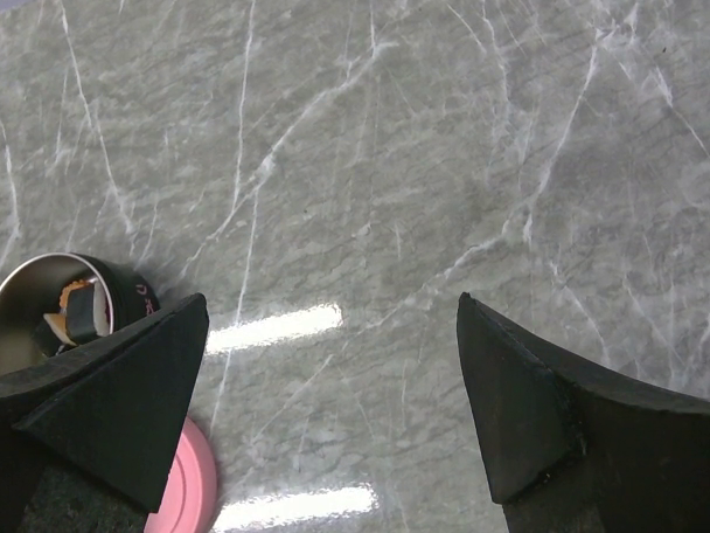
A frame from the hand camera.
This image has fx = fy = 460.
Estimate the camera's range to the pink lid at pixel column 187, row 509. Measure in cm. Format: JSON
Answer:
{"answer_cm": 33.4}
